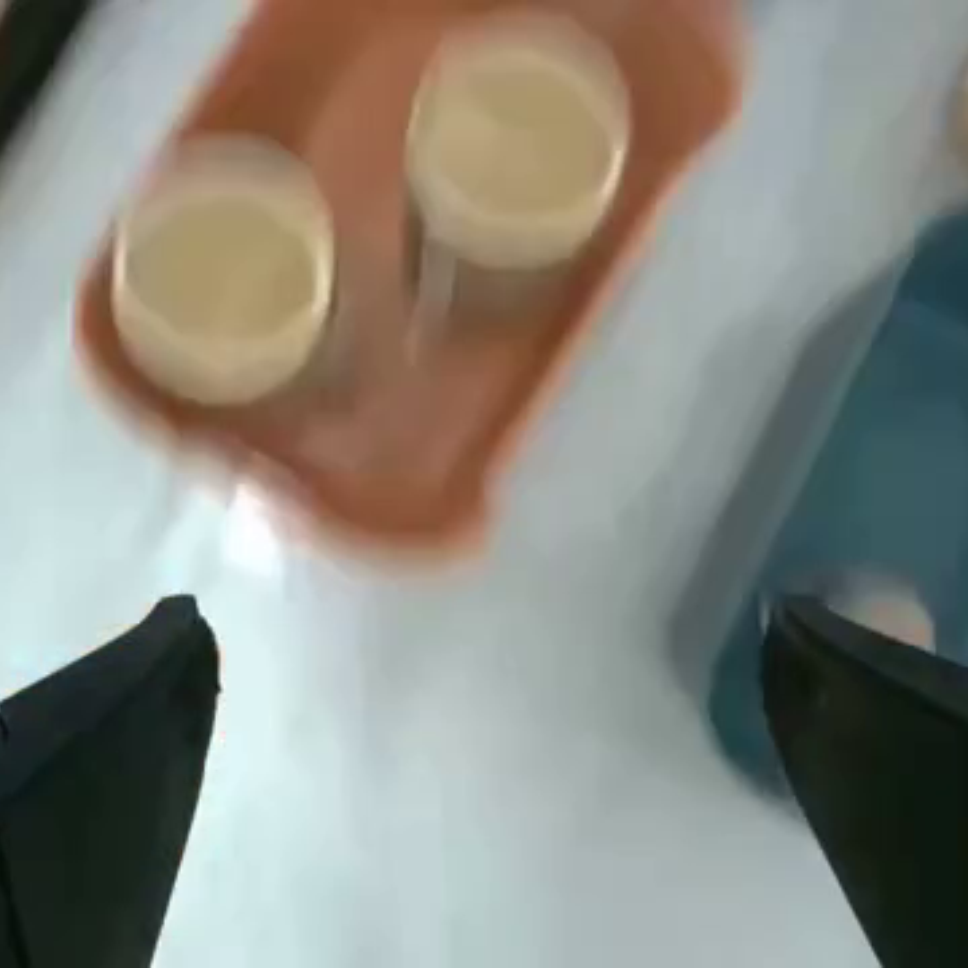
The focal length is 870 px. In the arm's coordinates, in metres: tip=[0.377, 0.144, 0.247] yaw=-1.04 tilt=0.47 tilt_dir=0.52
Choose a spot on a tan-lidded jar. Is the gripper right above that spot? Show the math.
Tan-lidded jar: pixel (221, 251)
Going straight down, the gripper lands at: (431, 616)
Gap right in the image ≈ -0.057 m
Gap up in the image ≈ 0.095 m
Image right, in the arm's axes = (cos(yaw), sin(yaw)) = (cos(-1.04), sin(-1.04)) = (0.506, -0.862)
Image up, in the arm's axes = (-sin(yaw), cos(yaw)) = (0.862, 0.506)
Move = gap right * image right + gap up * image up = -0.057 * (0.506, -0.862) + 0.095 * (0.862, 0.506) = (0.053, 0.097) m
New position = tip + move = (0.377, 0.144) + (0.053, 0.097) = (0.430, 0.241) m
Distance to move = sqrt(0.053^2 + 0.097^2) = 0.111 m
Lined up (within 0.02 m)? 0.111 >= 0.02, so no
